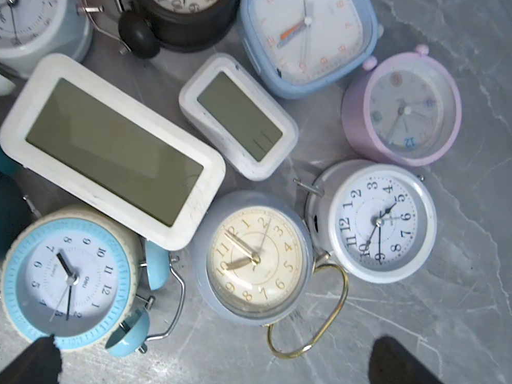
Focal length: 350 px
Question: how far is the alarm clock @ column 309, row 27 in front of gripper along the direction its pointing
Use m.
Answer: 0.215 meters more.

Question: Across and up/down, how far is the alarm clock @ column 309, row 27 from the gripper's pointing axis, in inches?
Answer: You'd move 2.7 inches right and 2.1 inches up.

